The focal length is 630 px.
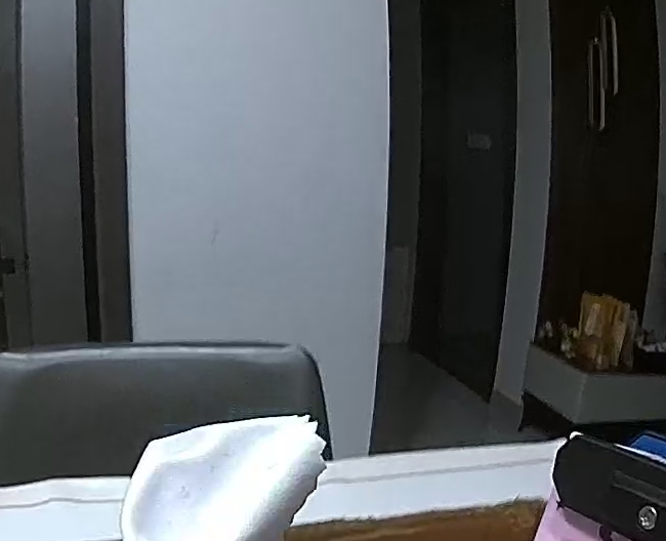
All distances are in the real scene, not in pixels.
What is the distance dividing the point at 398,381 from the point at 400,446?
0.780 meters

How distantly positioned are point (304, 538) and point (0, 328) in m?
3.161

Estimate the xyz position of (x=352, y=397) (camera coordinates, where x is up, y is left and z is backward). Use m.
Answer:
(-0.308, -0.051, -1.536)

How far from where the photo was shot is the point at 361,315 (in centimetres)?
150.8

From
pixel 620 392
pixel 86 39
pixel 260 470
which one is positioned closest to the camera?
pixel 260 470

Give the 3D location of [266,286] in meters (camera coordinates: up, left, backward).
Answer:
(-0.036, 0.148, -1.419)

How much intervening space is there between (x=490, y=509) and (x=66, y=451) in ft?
1.489

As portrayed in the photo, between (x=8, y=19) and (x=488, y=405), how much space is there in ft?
8.242

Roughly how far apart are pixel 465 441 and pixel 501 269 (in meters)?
0.871

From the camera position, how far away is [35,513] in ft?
1.541

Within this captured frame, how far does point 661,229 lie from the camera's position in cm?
276.3

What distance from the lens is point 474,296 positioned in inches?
125.03

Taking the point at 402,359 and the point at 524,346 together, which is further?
the point at 402,359

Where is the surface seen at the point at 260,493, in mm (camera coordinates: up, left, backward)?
(-51, 16, -137)

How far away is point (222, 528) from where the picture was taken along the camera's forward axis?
5.08 inches

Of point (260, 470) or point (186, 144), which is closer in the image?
point (260, 470)

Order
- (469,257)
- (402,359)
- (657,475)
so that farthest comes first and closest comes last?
(402,359), (469,257), (657,475)

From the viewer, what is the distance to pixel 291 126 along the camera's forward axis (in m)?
1.387

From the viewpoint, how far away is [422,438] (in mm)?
2473

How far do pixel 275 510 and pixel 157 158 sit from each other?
125.2 centimetres

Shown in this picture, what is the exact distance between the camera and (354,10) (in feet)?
4.585

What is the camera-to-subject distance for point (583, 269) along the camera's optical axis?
104.15 inches

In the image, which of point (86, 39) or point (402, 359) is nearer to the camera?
point (86, 39)
